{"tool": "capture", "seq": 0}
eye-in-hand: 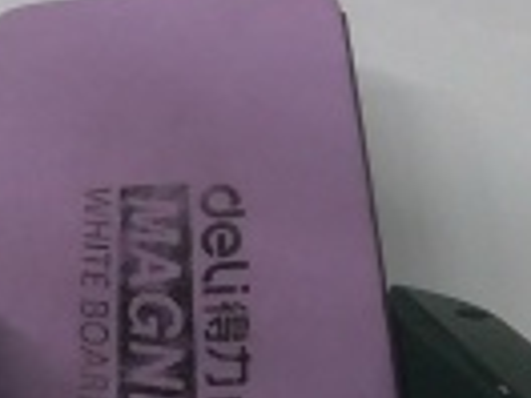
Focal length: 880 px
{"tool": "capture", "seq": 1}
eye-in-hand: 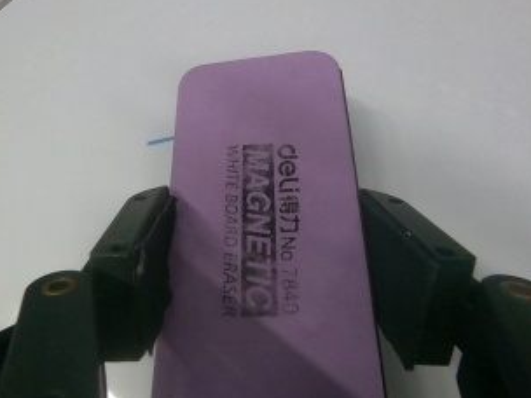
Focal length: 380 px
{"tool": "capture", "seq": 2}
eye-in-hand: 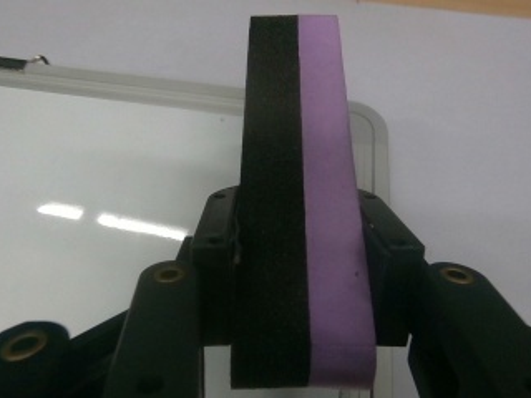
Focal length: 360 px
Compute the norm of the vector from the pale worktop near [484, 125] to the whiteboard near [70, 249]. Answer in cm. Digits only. 21.2
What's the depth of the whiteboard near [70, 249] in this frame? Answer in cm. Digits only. 14.4
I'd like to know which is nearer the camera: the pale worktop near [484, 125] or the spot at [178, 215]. spot at [178, 215]
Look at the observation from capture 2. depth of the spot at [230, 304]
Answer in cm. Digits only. 6.8
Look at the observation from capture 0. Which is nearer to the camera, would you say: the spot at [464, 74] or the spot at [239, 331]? spot at [239, 331]
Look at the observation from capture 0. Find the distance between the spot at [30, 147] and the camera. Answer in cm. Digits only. 9.5
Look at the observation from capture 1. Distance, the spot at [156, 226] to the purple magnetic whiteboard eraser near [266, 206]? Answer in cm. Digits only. 2.5
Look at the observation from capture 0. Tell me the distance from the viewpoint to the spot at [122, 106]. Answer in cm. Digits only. 9.7
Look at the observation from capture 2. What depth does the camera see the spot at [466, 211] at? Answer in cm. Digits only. 17.0
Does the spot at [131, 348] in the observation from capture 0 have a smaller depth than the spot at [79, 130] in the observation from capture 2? Yes.
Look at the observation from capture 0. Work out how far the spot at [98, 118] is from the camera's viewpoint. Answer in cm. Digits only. 9.7
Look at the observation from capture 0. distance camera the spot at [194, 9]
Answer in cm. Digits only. 10.4
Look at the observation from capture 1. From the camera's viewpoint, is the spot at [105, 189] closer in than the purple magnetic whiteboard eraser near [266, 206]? No.
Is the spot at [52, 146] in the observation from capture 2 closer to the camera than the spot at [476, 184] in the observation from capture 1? No.
